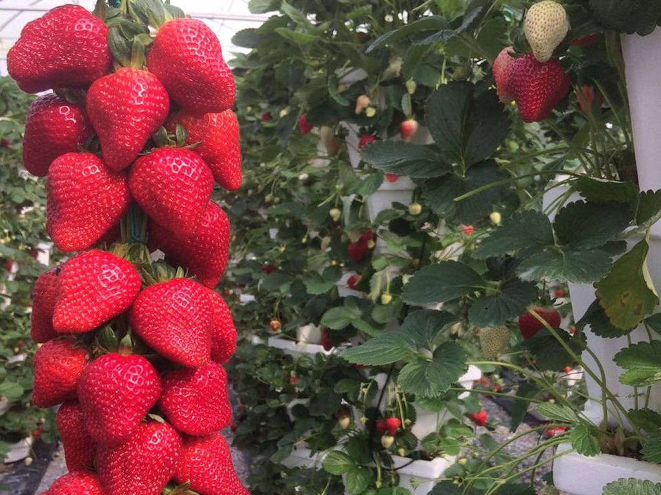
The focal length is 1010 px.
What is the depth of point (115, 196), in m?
0.508
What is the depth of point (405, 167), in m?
0.580
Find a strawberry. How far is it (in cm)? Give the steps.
Position in the image: (126, 113)
Opposite edges: (113, 169), (138, 70)
Span in the image = √((138 - 113)² + (169 - 70)²) = 102 px
Actual span ≈ 5.0 cm
Distance from the camera = focal length · actual span / span in the image = 1010 · 5.0 / 102 = 49.5 cm
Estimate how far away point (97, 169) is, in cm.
50.1
